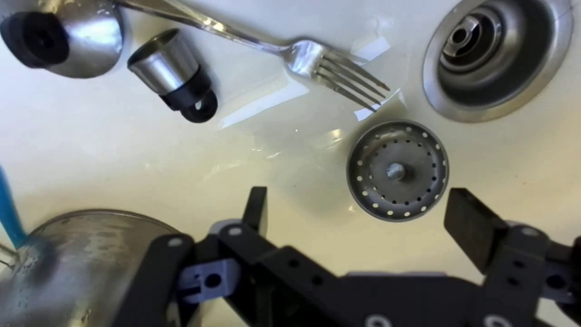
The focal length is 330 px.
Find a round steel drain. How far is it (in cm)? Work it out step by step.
Position in the image: (513, 72)
Opposite edges: (423, 61), (562, 61)
Size in the image = 562 - 423 = 139 px
Actual size ≈ 11.2 cm
Depth = focal length · actual size / size in the image = 330 · 11.2 / 139 = 26.6 cm
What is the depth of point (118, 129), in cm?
26.7
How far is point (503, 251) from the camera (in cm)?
9.7
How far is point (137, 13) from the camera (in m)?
0.21
